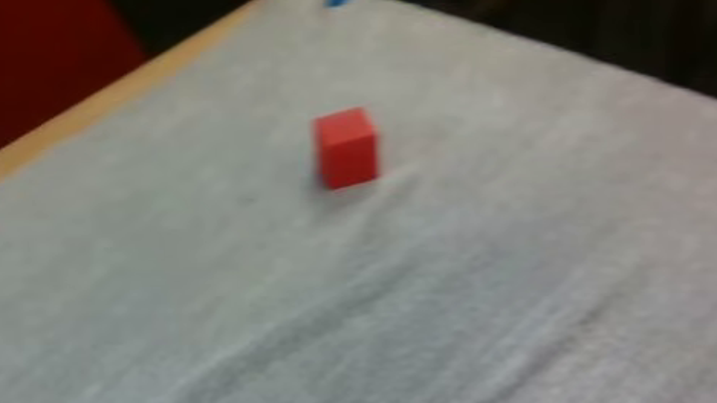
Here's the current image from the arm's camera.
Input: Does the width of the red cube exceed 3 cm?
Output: Yes
